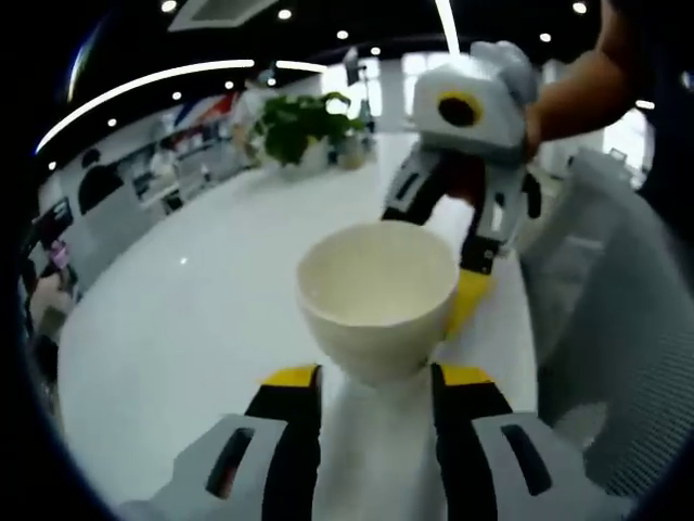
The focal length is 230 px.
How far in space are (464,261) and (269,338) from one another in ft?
0.627

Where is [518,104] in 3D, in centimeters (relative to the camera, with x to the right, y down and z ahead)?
(9.1, -9.9, 9.3)

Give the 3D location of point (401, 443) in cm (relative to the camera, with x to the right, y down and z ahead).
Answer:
(2.1, 12.2, 12.5)

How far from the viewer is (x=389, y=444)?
12.5cm

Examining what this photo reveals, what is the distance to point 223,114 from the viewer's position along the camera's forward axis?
3567 millimetres

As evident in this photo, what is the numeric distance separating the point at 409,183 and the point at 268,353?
194 millimetres

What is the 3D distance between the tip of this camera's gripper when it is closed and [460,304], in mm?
62

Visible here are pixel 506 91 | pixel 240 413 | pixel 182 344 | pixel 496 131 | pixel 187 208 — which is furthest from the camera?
pixel 187 208

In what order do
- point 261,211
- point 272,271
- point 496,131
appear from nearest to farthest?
1. point 496,131
2. point 272,271
3. point 261,211

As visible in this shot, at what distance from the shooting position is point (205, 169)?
207.6cm

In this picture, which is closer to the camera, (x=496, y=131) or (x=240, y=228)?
(x=496, y=131)

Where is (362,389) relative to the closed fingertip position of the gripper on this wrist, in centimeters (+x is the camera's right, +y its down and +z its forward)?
(-0.4, 4.5, 3.9)

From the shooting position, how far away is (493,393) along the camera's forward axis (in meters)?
0.070

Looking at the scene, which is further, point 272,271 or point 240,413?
point 272,271

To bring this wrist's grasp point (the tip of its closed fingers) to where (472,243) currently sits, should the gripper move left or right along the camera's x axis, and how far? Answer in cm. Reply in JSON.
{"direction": "right", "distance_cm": 6.6}

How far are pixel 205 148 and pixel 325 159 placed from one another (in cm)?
472.7

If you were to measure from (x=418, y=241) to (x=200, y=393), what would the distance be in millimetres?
236

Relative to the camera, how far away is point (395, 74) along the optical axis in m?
3.834

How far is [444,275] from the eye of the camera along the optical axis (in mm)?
106

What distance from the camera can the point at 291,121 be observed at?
530mm

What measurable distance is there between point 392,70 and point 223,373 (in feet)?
19.168

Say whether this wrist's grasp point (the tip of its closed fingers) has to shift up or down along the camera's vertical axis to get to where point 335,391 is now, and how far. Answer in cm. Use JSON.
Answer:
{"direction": "down", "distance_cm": 4.8}

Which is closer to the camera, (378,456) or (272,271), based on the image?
(378,456)

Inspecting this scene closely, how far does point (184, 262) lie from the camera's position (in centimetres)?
35.5

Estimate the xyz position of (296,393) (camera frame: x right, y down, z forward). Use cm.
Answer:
(-3.1, 5.3, 8.3)

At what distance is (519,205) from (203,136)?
552.7 cm

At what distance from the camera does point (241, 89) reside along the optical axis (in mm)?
3559
